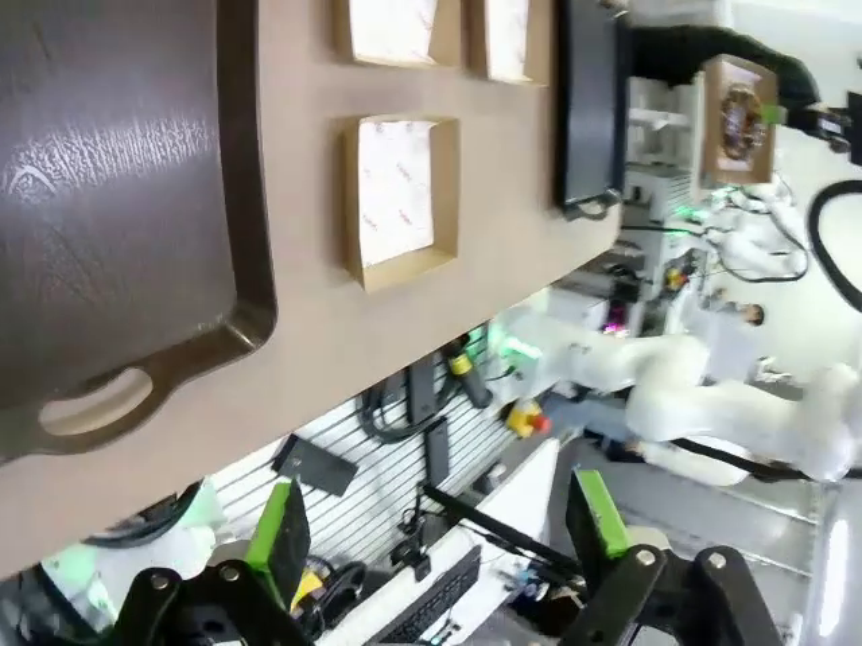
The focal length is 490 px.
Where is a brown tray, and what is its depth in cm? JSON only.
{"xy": [136, 263], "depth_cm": 26.5}
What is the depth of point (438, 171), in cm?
46.4
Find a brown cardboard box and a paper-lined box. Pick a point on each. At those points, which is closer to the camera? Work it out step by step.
Brown cardboard box: at (399, 269), depth ≈ 45.0 cm
Paper-lined box: at (509, 30), depth ≈ 49.7 cm
Comparison: 45.0 < 49.7
Closer to the camera: brown cardboard box
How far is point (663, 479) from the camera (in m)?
3.799
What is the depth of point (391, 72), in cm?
38.6
